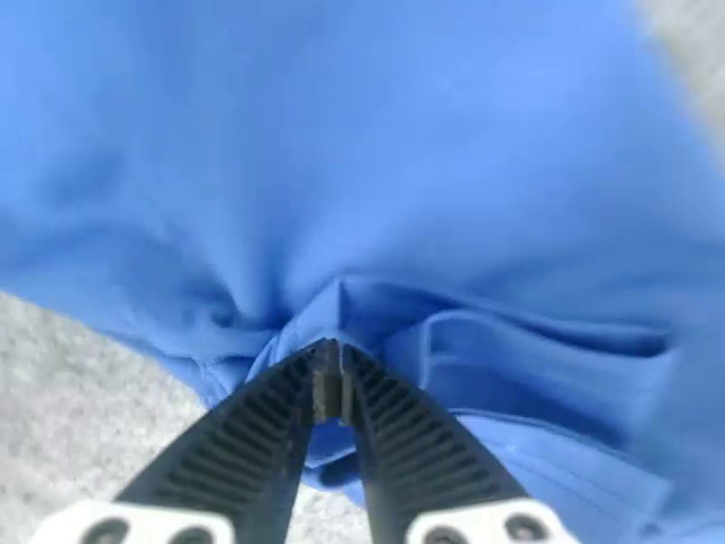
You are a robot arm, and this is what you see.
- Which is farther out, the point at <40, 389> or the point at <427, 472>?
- The point at <40, 389>
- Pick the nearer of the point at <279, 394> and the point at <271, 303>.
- The point at <279, 394>
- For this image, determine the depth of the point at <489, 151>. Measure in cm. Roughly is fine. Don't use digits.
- Eleven centimetres
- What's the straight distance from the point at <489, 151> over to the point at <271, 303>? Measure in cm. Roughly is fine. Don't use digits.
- Six centimetres
